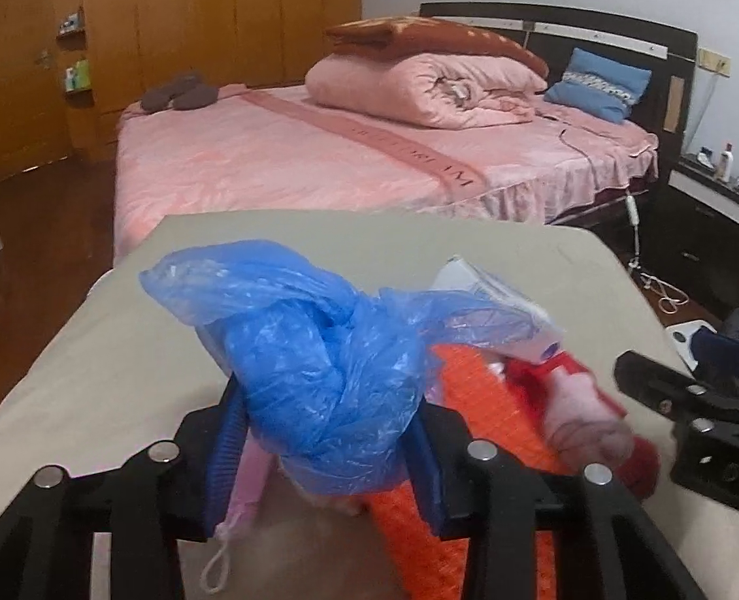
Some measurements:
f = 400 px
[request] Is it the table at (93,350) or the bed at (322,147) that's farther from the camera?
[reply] the bed
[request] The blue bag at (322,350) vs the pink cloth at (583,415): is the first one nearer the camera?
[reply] yes
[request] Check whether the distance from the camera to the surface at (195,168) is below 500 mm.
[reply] no
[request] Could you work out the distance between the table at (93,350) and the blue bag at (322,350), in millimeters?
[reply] 261 mm
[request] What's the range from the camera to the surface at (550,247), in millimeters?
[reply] 422 mm
